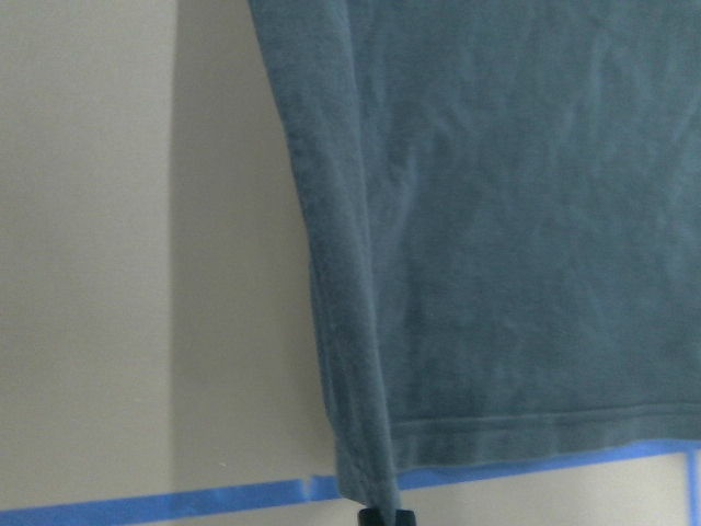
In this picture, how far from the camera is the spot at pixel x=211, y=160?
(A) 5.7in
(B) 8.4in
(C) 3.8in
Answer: B
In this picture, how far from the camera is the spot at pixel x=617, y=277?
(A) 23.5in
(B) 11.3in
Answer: B
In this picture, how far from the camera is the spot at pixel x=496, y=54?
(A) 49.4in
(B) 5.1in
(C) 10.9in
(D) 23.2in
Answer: C
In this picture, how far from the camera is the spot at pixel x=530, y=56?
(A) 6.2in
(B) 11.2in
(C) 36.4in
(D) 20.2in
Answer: B
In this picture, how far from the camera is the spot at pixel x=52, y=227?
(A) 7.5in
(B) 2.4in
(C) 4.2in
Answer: A
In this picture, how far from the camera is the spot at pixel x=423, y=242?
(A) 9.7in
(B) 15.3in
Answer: A
